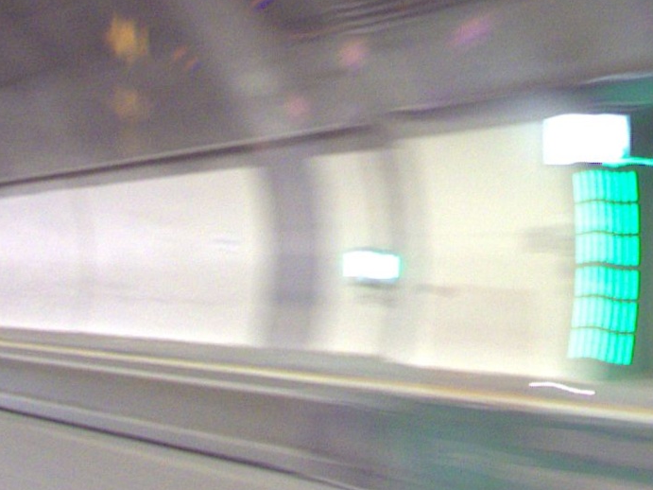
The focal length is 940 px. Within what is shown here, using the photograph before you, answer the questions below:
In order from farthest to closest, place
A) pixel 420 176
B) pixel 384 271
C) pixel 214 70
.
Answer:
pixel 214 70, pixel 384 271, pixel 420 176

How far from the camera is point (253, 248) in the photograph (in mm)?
16282

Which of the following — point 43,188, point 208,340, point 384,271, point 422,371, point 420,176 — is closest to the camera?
point 422,371

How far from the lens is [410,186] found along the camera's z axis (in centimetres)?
1264

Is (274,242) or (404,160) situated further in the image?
(274,242)

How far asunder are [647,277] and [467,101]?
122 inches

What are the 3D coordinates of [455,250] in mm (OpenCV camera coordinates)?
(1682, 66, 12157)

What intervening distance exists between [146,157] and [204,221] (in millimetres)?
1852

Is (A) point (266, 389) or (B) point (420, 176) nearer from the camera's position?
(A) point (266, 389)

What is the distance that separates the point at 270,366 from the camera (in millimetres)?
13197

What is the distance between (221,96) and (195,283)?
144 inches

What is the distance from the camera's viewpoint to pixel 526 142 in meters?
11.1

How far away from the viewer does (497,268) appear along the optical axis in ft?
38.1

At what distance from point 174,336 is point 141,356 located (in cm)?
199

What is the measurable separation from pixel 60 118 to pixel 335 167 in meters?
7.45

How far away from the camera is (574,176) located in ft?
35.0

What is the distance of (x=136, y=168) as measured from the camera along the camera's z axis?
733 inches

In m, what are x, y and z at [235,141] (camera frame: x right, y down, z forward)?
(-1.45, -1.66, 15.98)

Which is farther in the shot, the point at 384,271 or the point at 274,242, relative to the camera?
the point at 274,242

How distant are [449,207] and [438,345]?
1755mm

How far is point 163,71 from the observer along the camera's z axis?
16231mm

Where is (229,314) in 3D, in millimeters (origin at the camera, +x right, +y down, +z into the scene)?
(-1616, 1165, 16638)

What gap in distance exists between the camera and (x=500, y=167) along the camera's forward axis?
1147cm
